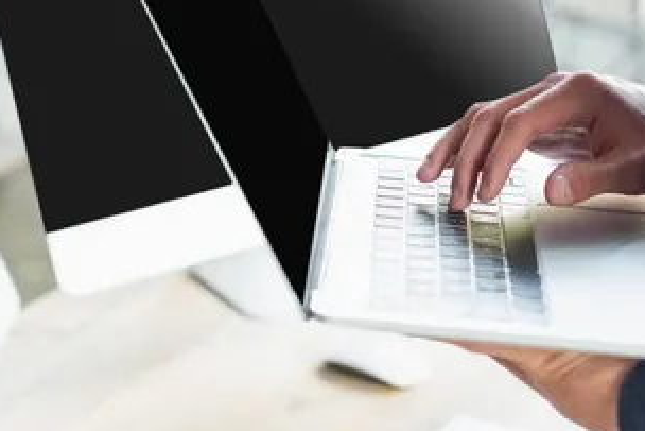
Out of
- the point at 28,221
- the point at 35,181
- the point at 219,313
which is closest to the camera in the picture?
the point at 35,181

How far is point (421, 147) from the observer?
47.9 inches

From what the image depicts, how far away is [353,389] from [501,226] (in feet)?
1.38

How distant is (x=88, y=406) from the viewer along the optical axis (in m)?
1.37

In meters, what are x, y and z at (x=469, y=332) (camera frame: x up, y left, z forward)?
(-0.06, -0.07, 0.82)

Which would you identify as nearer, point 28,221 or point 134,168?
point 134,168

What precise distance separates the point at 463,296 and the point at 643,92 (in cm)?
31

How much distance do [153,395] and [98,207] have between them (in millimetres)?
204

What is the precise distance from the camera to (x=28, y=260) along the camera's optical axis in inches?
127

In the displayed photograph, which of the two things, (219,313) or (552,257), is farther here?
(219,313)

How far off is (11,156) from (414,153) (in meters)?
2.35

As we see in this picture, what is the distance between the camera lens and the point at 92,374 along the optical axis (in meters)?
1.44

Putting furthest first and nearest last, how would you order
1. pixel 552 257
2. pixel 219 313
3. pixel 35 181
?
1. pixel 219 313
2. pixel 35 181
3. pixel 552 257

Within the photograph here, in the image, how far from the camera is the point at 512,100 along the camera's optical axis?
108 centimetres

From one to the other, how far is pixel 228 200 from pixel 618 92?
0.38m

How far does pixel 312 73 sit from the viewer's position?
4.35 feet

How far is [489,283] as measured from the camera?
2.94 feet

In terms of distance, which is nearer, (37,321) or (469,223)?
(469,223)

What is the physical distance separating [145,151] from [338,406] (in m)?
0.27

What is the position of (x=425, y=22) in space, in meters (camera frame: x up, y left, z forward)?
(0.16, -0.09, 1.37)

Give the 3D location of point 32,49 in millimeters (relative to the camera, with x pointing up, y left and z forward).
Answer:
(129, 226, 1244)

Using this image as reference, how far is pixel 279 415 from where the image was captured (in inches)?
53.3

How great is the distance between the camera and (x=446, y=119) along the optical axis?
54.1 inches
